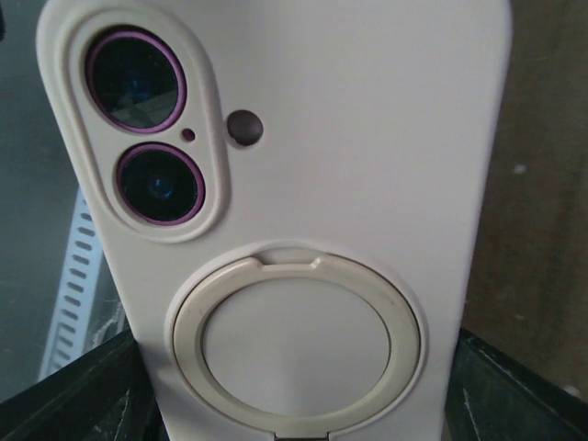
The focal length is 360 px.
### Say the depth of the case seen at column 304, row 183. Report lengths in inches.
2.5 in

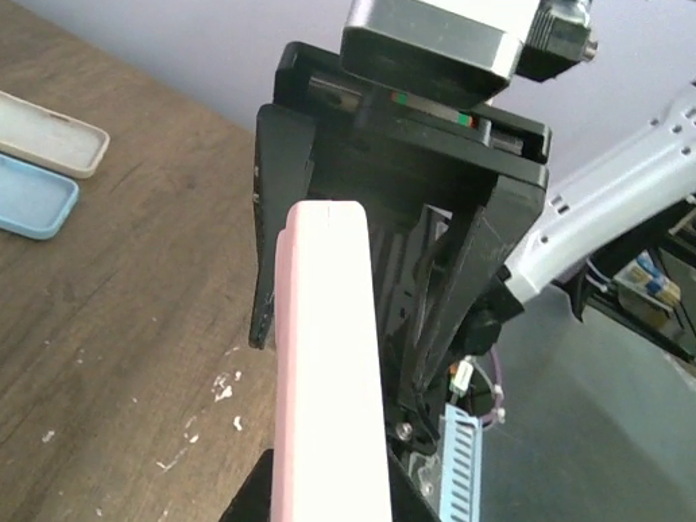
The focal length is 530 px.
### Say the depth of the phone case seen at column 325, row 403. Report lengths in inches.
2.7 in

